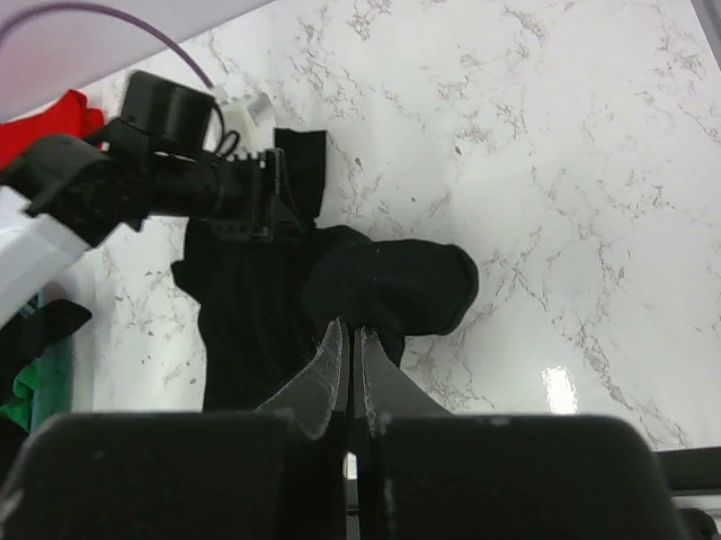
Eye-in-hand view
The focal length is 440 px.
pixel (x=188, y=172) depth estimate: 40 cm
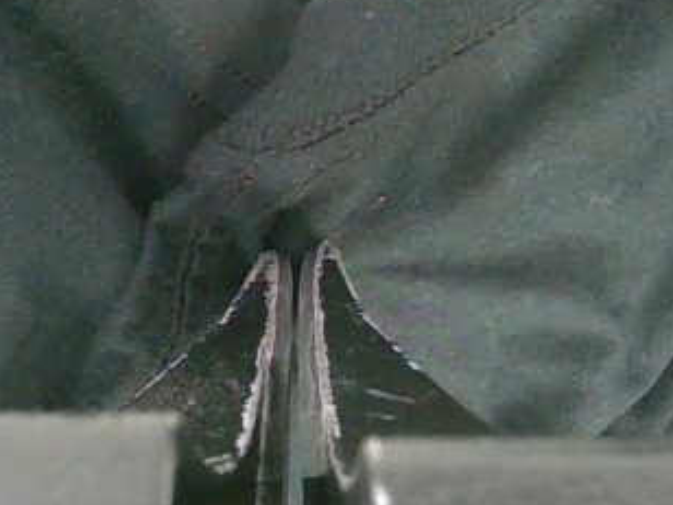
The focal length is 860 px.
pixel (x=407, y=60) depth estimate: 13 cm
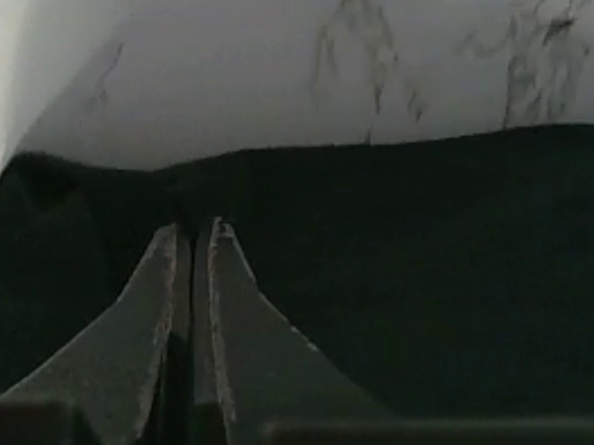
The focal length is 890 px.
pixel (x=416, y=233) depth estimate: 24 cm
